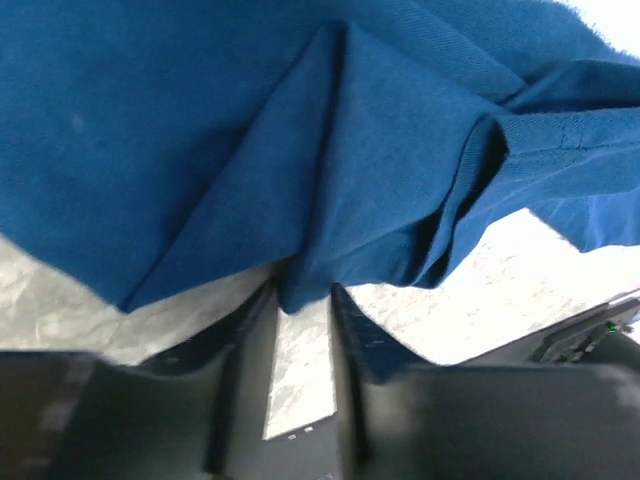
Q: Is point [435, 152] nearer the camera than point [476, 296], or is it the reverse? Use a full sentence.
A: Of point [435, 152] and point [476, 296], nearest the camera position is point [435, 152].
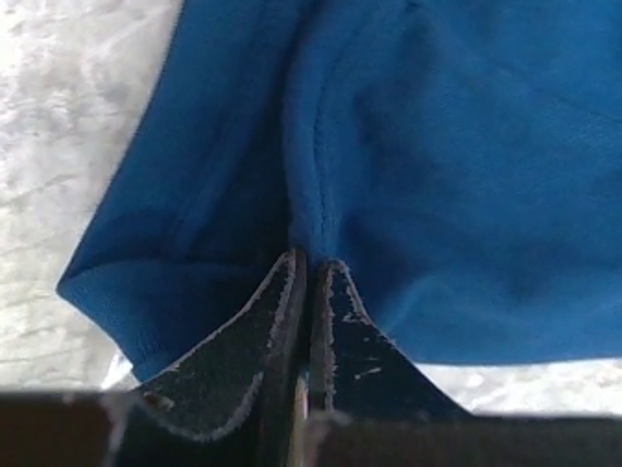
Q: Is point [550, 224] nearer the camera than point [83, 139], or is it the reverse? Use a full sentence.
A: Of point [550, 224] and point [83, 139], nearest the camera position is point [83, 139].
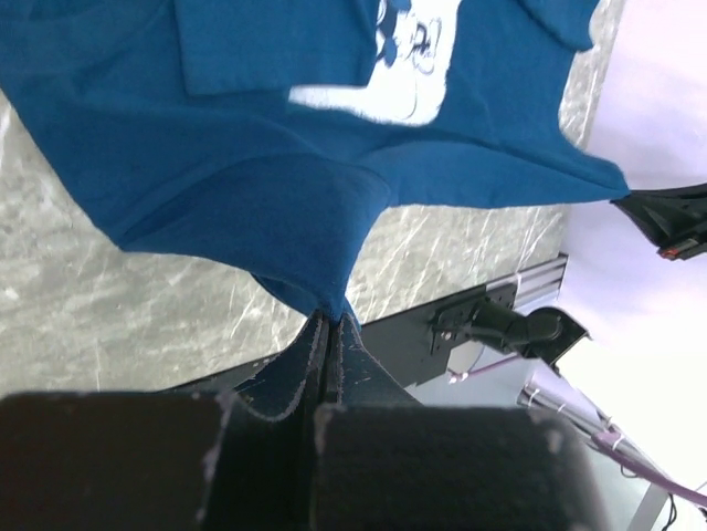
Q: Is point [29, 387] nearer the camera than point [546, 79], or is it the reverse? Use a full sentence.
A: Of point [29, 387] and point [546, 79], nearest the camera position is point [29, 387].
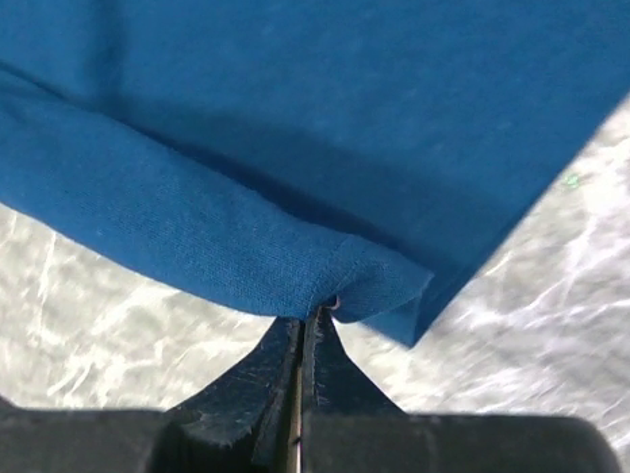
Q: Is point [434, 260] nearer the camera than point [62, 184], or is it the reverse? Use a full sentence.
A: Of point [434, 260] and point [62, 184], nearest the camera position is point [62, 184].
